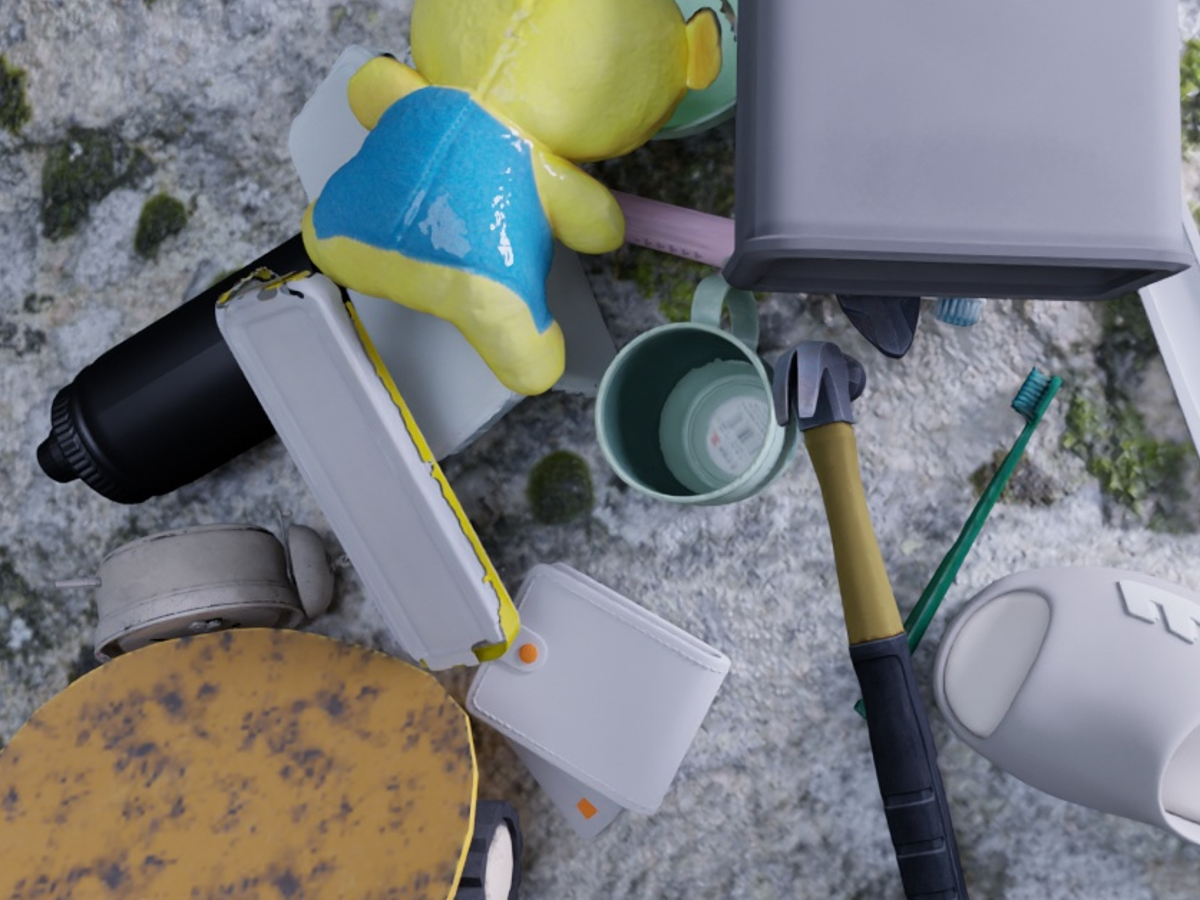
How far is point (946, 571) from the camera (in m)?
0.630
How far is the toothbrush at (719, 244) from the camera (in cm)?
67.7
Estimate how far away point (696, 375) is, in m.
0.593
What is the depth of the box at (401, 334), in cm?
69.5
